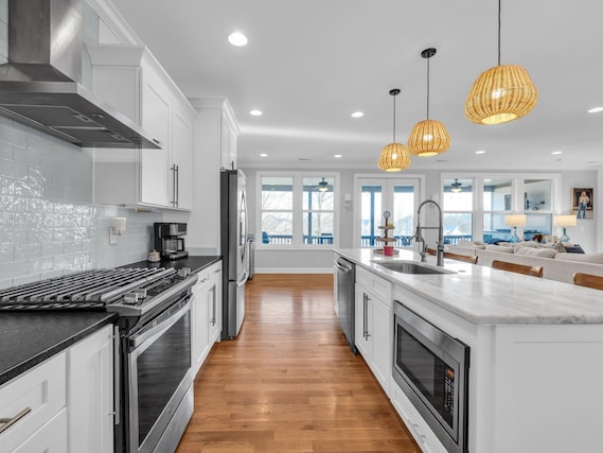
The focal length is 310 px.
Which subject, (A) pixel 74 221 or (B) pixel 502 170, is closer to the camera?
(A) pixel 74 221

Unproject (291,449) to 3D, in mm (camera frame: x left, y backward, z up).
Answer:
(55, -1659, -1205)

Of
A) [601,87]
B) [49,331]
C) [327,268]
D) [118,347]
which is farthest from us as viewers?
[327,268]

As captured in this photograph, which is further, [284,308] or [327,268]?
[327,268]

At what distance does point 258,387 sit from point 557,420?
1.73 m

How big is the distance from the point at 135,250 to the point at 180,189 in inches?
25.8

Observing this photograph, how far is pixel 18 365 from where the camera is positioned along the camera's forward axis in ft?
2.23

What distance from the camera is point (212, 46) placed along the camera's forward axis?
96.3 inches

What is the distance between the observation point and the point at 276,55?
104 inches

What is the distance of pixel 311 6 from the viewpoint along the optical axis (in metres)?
2.03

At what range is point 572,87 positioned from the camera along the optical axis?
3375 mm

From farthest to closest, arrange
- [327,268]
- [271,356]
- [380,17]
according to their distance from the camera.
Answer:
[327,268] > [271,356] > [380,17]

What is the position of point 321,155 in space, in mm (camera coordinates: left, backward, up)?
(-415, -6545, 1507)

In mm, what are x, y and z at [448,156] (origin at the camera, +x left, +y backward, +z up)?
(-3143, -6727, 1498)

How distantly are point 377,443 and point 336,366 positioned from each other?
2.91 feet

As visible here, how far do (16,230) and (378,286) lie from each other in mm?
2061

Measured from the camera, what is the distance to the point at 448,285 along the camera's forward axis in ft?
5.32

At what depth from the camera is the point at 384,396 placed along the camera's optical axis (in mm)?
2184

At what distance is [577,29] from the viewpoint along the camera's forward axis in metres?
2.34

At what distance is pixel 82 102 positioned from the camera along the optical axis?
3.84ft

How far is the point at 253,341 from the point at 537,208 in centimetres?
825

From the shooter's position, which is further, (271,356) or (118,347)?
(271,356)

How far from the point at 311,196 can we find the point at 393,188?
2.07m
